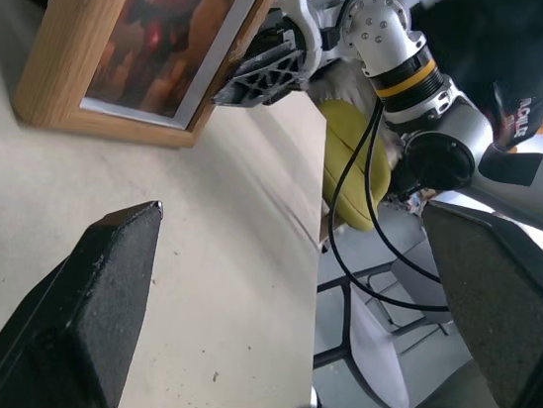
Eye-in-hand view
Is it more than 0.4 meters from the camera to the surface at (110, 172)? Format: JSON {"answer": false}
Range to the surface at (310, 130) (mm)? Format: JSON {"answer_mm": 566}
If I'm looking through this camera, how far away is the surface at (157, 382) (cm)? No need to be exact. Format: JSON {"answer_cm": 17}
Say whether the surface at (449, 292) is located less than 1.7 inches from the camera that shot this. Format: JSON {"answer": false}
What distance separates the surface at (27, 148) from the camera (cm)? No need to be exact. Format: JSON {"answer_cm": 17}
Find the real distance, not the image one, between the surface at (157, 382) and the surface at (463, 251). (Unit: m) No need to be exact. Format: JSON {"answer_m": 0.14}
